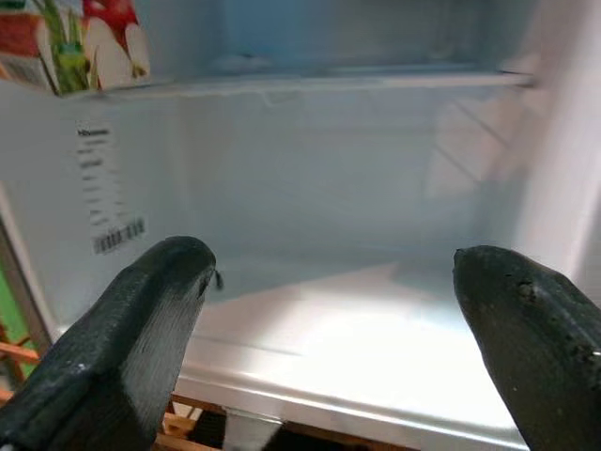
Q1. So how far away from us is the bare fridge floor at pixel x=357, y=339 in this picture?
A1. It's 30.7 cm away.

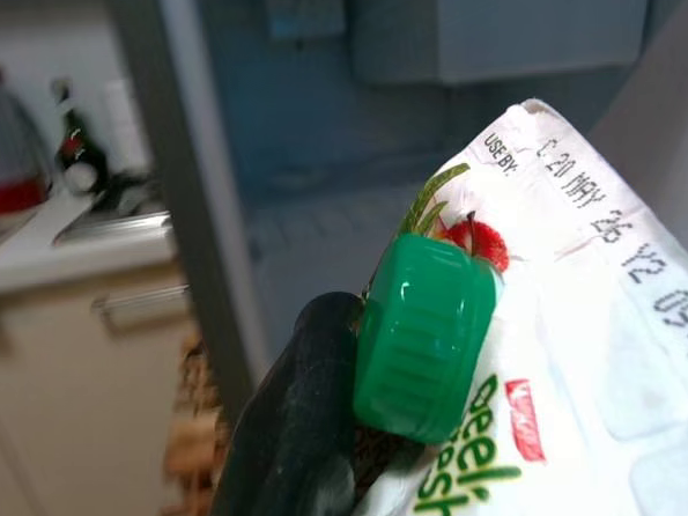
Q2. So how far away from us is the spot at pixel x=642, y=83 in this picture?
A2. It's 38.0 cm away.

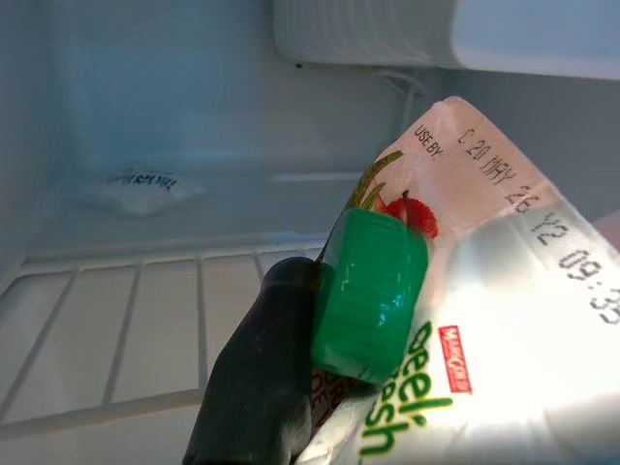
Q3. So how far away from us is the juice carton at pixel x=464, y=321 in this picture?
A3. It's 6.0 cm away.

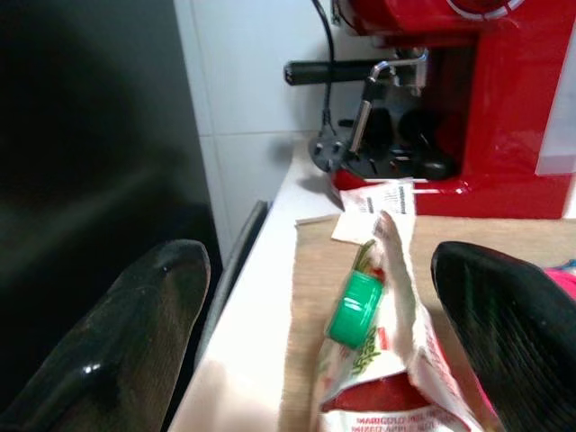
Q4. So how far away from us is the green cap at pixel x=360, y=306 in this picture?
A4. It's 14.6 cm away.

